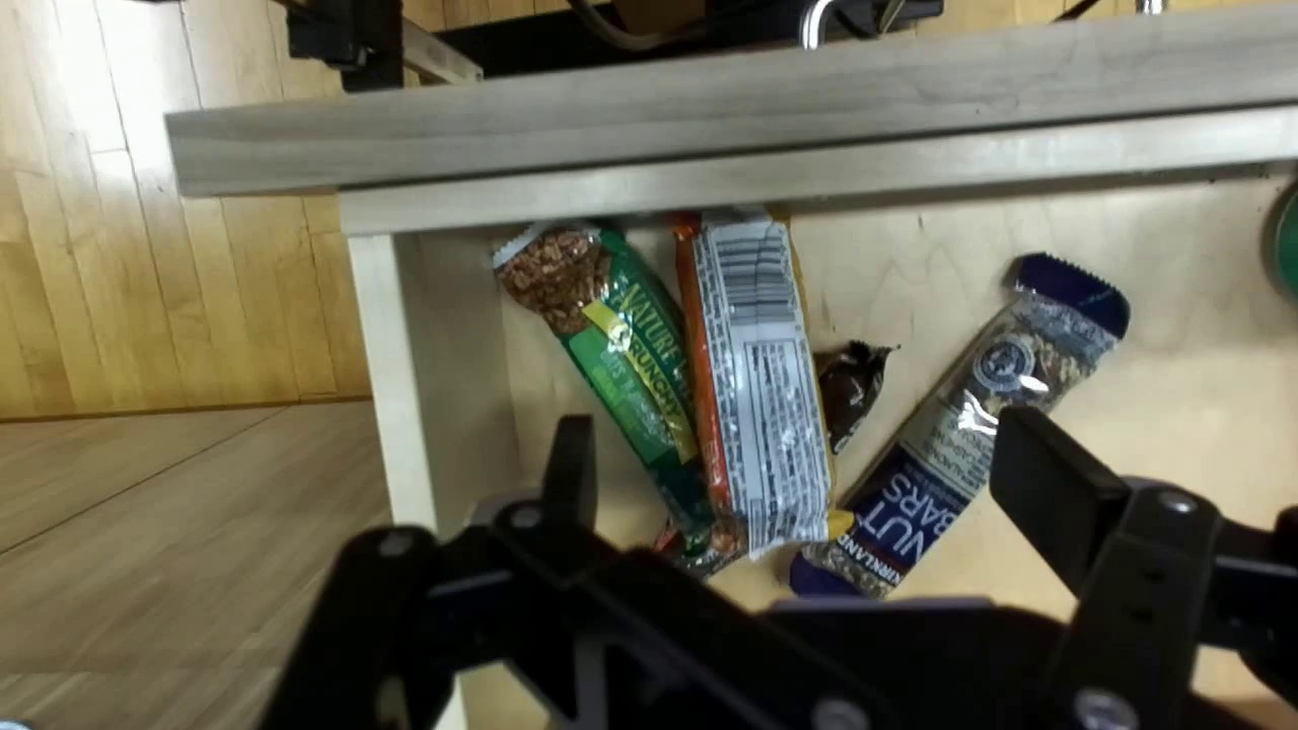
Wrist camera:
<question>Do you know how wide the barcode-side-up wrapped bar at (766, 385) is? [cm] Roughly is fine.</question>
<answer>4 cm.</answer>
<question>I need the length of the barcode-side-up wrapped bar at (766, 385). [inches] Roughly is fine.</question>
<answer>4 in.</answer>
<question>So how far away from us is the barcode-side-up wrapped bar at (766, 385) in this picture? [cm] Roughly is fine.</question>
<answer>24 cm.</answer>
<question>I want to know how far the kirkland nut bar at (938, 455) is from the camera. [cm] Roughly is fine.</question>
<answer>28 cm.</answer>
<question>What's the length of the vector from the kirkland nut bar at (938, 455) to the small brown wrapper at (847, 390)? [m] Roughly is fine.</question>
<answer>0.05 m.</answer>
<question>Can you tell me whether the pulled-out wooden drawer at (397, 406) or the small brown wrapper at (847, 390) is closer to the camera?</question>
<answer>The pulled-out wooden drawer.</answer>
